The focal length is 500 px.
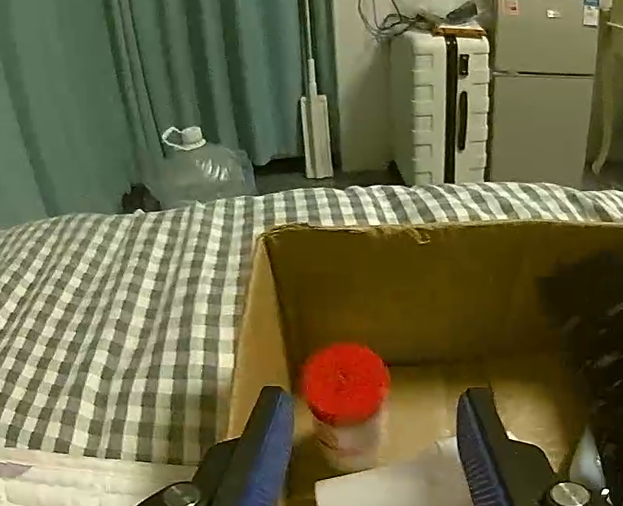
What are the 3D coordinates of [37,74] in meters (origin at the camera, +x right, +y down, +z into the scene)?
(-0.852, -0.544, 1.309)

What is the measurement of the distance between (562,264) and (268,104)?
1954 mm

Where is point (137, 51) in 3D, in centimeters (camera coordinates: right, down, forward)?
(-73.8, -83.0, 188.6)

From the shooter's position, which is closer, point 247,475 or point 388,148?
point 247,475

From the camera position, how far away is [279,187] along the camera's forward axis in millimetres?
2106

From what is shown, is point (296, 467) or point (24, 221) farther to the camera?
point (24, 221)

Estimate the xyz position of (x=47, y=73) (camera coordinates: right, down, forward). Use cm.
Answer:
(-85.2, -57.1, 137.4)

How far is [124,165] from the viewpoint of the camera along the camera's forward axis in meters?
1.979

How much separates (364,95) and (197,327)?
5.947 feet

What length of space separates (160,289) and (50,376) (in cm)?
10.5

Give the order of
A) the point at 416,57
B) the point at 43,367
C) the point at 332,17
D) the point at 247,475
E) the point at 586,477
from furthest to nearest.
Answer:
the point at 332,17 → the point at 416,57 → the point at 43,367 → the point at 586,477 → the point at 247,475

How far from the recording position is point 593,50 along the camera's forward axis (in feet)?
4.818

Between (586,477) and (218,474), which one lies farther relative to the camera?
(586,477)

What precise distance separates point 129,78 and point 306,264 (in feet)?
6.515

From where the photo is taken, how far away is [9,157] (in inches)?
46.83

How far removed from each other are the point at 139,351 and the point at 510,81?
1568mm

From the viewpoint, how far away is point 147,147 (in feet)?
6.809

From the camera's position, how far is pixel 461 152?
164.9cm

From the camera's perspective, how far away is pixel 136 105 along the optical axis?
1.976m

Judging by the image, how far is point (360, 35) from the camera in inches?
72.52

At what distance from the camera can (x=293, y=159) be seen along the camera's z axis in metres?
2.200

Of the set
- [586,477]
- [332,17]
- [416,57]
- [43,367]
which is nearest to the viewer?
[586,477]

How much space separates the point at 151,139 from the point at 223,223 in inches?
71.79
